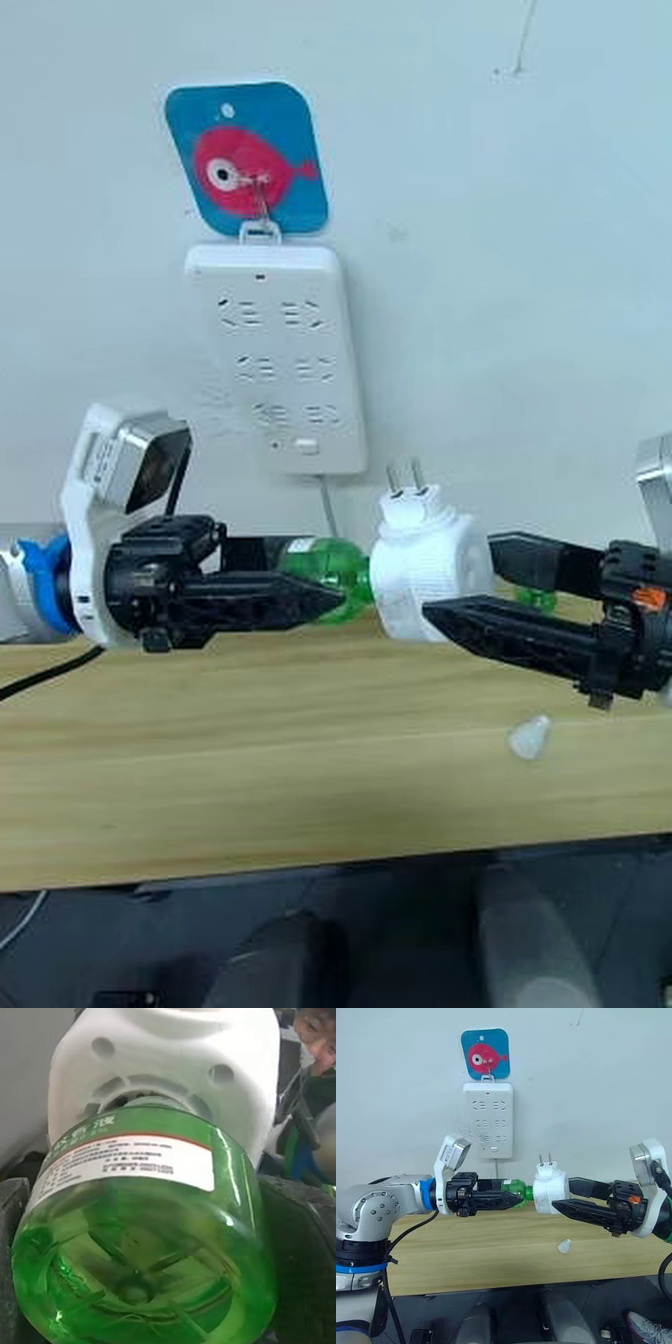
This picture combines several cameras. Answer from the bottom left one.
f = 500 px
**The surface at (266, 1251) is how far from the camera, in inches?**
3.2

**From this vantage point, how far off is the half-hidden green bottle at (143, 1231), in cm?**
7.7

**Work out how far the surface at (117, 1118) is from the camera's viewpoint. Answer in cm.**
9.1

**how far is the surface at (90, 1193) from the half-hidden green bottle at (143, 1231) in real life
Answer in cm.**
1.0

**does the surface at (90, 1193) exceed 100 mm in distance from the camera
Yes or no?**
No.

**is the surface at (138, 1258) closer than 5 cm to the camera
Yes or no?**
No.

